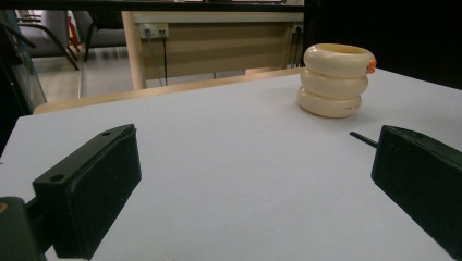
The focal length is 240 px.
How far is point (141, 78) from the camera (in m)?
1.598
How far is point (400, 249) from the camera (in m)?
0.182
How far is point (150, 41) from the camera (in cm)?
148.8
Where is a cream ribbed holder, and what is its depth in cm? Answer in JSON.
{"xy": [339, 63], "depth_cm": 32.9}
